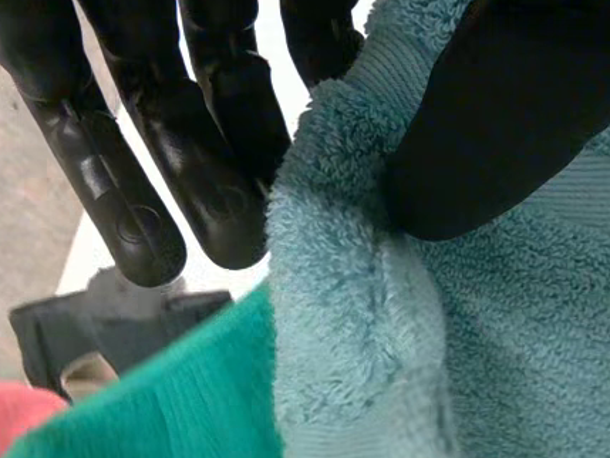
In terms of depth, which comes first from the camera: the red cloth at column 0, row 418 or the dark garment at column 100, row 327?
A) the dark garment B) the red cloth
A)
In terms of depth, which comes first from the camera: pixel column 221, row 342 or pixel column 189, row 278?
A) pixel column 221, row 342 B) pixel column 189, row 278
A)
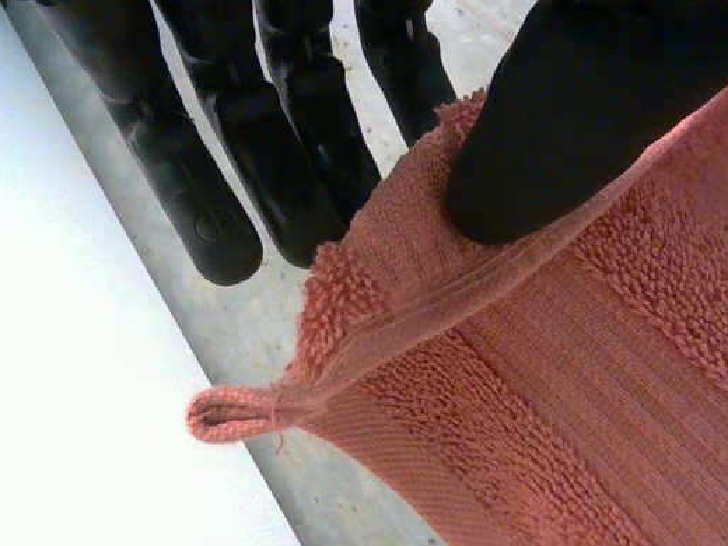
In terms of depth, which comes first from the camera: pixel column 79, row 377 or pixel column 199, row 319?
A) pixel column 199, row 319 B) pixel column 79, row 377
B)
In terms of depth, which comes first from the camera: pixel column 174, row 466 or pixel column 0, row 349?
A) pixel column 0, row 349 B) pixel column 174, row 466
A)
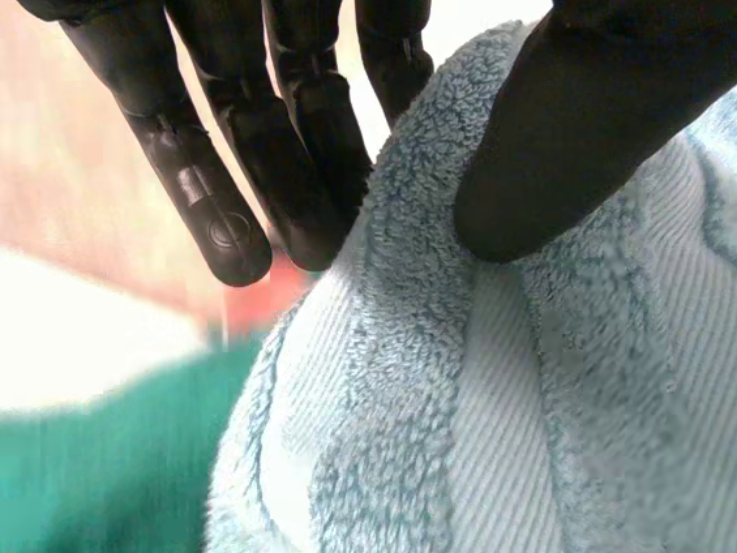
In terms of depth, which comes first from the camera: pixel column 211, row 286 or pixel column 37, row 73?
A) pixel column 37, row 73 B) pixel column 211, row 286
A)
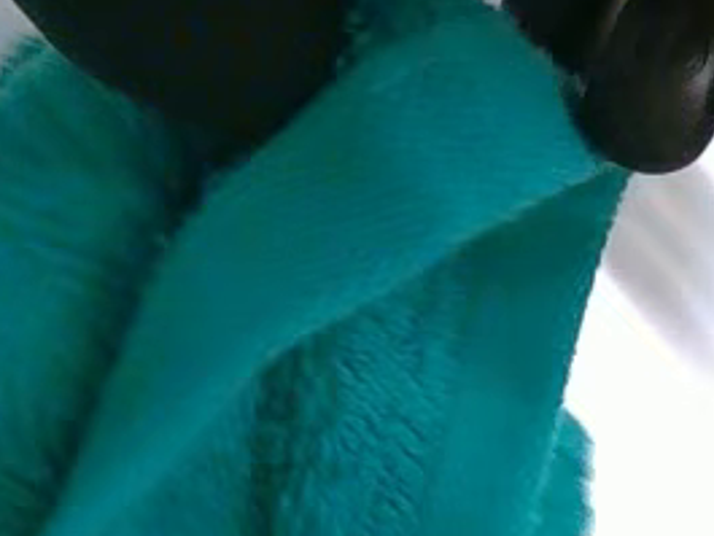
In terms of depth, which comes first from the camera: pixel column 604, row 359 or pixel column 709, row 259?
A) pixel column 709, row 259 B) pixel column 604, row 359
B)
